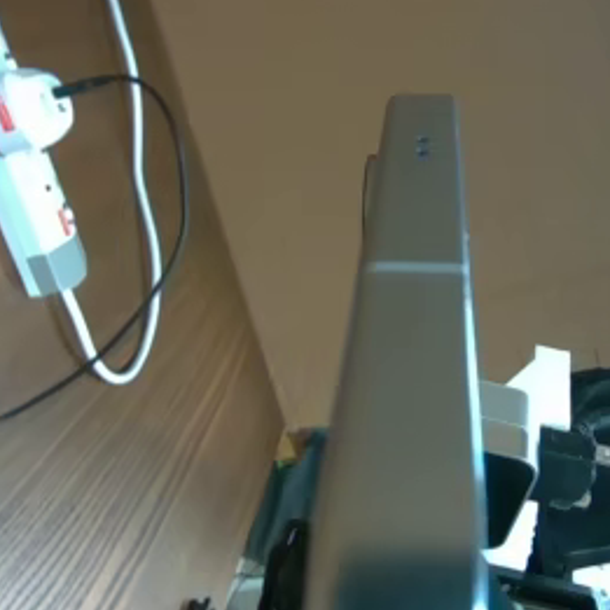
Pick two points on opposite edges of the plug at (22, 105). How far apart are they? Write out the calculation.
Physical span: about 4.9 cm
Edges: (11, 70), (37, 150)
Span in the image = sqrt((37 - 11)^2 + (150 - 70)^2) = 84 px
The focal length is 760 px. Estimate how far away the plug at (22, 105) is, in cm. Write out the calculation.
Distance from the camera = focal length * physical span / span in the image = 760 * 4.9 / 84 = 44.3 cm
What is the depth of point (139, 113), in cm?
72.5
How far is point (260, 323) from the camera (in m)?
0.997
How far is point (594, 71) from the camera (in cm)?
85.1
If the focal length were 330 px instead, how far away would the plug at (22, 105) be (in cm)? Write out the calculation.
Distance from the camera = focal length * physical span / span in the image = 330 * 4.9 / 84 = 19.3 cm
